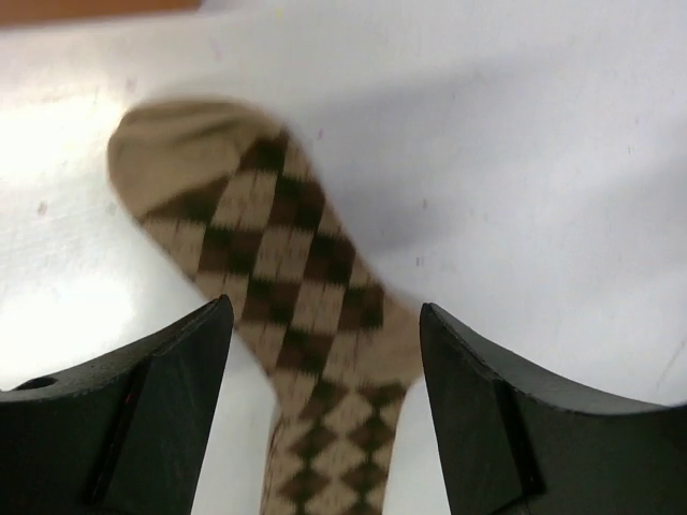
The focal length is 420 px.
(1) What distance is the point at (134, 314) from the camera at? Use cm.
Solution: Around 19.6 centimeters.
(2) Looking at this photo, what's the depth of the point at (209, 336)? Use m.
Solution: Around 0.123 meters.
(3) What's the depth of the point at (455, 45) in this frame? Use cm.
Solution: Around 20.7 centimeters.
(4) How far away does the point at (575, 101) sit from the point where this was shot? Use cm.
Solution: Around 23.5 centimeters.
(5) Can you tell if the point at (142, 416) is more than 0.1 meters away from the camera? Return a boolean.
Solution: False
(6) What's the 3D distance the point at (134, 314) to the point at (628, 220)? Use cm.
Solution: Around 29.9 centimeters.
